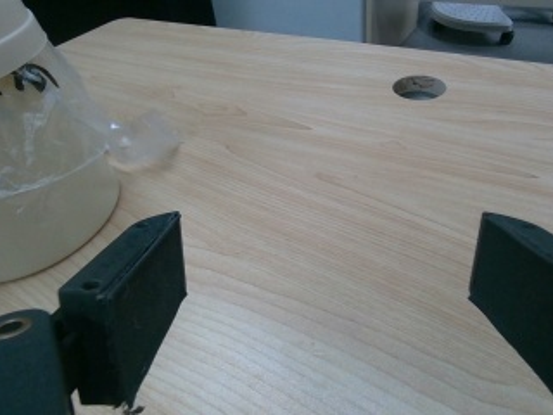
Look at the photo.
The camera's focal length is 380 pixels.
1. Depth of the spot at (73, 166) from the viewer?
23.1 cm from the camera.
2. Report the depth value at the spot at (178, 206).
Around 28.3 cm.
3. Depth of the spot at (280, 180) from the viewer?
I'd say 28.4 cm.
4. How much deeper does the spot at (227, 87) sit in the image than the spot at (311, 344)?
Depth difference is 22.2 cm.
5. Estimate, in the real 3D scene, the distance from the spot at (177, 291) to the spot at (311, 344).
Just about 11.7 cm.
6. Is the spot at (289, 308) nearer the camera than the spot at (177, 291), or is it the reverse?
Going with the spot at (177, 291).
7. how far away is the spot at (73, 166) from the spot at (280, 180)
Straight line: 13.6 cm.
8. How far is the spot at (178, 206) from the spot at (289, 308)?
Straight line: 12.3 cm.
